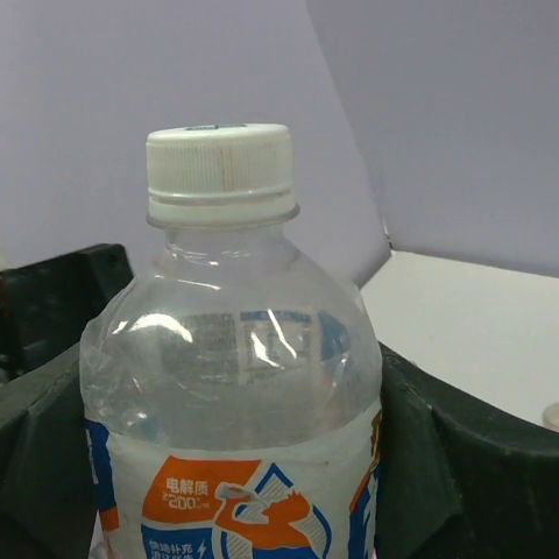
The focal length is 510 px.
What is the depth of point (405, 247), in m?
1.000
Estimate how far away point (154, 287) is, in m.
0.105
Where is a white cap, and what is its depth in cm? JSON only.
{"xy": [218, 163], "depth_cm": 9.4}
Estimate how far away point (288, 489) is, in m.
0.091
